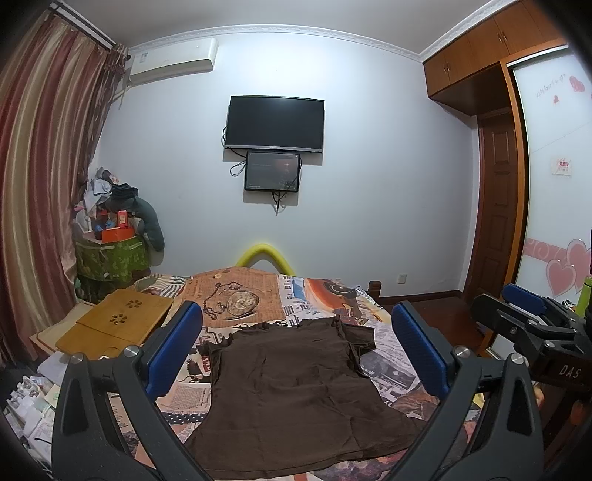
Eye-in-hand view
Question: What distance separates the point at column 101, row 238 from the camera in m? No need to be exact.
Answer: The point at column 101, row 238 sits about 1.2 m away.

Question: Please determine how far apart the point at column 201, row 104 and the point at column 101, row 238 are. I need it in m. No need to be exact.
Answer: Straight line: 1.3 m.

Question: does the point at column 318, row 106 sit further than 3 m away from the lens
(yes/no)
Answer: no

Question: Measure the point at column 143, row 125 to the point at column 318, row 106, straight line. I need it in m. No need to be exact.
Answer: That's roughly 1.5 m.

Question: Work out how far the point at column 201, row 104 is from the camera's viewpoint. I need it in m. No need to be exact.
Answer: Somewhere near 1.5 m.

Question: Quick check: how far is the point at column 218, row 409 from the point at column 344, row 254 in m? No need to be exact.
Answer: Somewhere around 1.7 m.

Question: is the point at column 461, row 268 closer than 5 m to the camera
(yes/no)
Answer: yes

